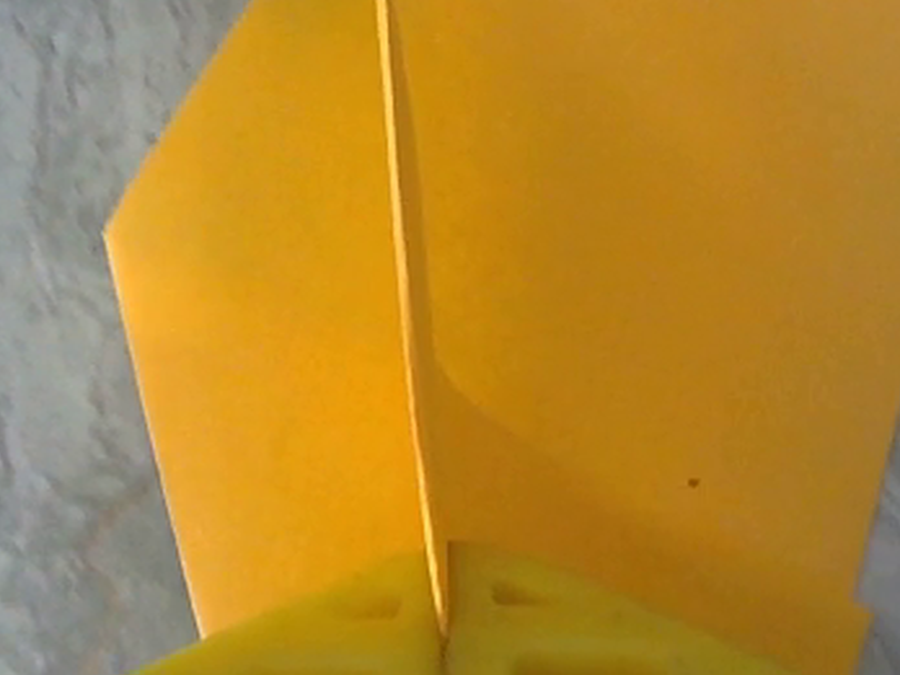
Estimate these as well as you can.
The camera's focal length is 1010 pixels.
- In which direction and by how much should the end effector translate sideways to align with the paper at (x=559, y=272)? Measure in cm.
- right 1.4 centimeters
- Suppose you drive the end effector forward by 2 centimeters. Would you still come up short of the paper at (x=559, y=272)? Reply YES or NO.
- YES
